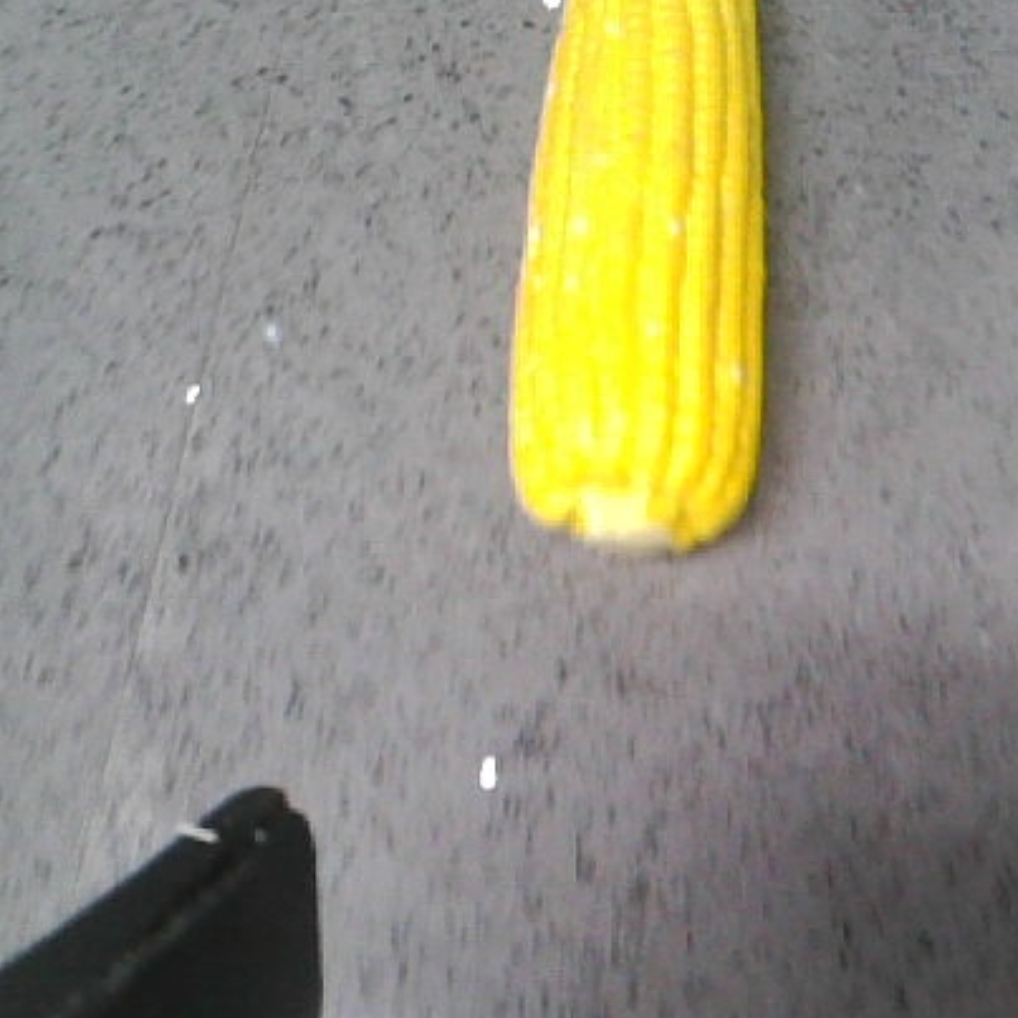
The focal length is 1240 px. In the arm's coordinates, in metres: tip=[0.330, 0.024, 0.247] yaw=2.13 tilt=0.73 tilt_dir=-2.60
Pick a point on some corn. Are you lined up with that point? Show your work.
Corn: pixel (640, 329)
Going straight down, the gripper lands at: (698, 949)
Gap right in the image ≈ -0.010 m
Gap up in the image ≈ 0.110 m
Image right, in the arm's axes = (cos(yaw), sin(yaw)) = (cos(2.13), sin(2.13)) = (-0.531, 0.848)
Image up, in the arm's axes = (-sin(yaw), cos(yaw)) = (-0.848, -0.531)
Move = gap right × image right + gap up × image up = -0.010 × (-0.531, 0.848) + 0.110 × (-0.848, -0.531) = (-0.088, -0.067) m
Goal = tip + move = (0.330, 0.024) + (-0.088, -0.067) = (0.242, -0.043) m
Length of the move = √((-0.088)² + (-0.067)²) = 0.111 m
Lined up (within 0.02 m)? 0.111 ≥ 0.02, so no
